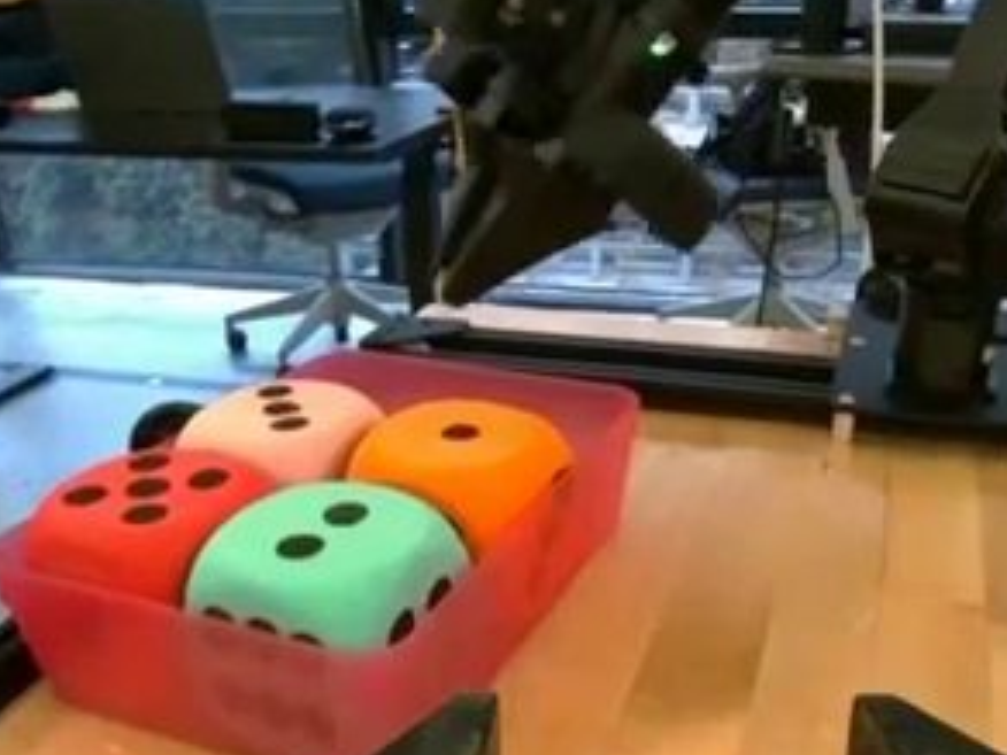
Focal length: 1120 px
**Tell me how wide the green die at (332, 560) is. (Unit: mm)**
84

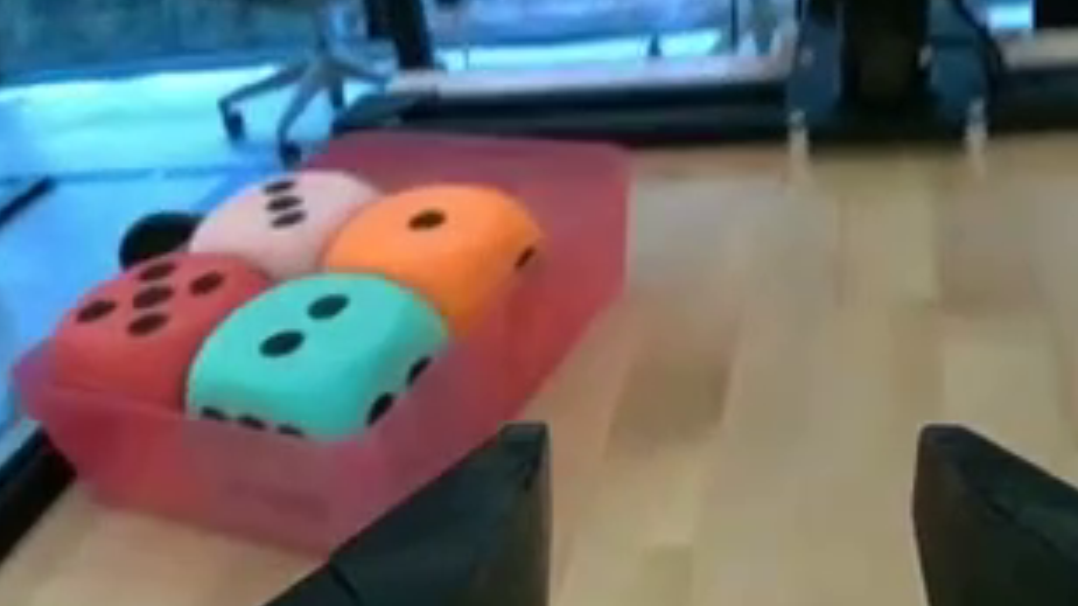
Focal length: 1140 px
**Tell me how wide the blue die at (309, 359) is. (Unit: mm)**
80

